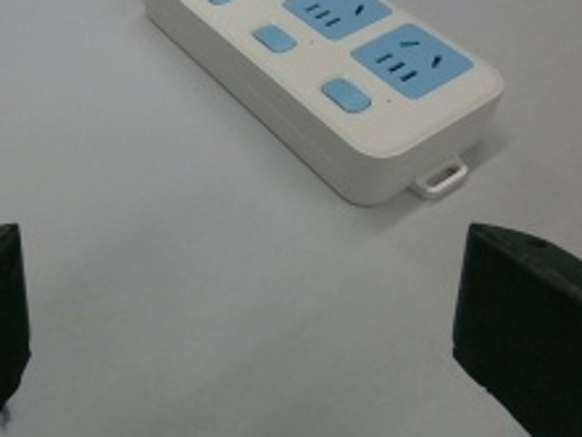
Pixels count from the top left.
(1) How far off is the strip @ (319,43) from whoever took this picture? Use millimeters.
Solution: About 231mm.
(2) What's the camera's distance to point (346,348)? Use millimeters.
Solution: About 185mm.
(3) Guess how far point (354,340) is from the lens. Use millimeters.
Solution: About 187mm.
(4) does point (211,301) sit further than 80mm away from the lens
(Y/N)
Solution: Y.
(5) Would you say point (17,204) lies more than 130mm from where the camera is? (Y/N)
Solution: Y.
